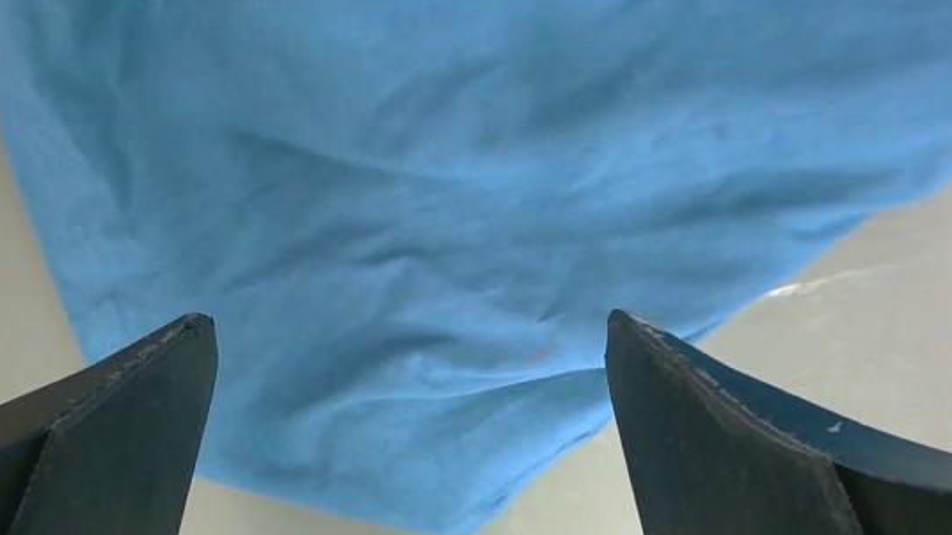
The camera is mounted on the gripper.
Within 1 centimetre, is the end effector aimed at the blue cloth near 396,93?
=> No
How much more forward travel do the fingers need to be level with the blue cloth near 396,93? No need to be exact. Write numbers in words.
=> Eleven centimetres
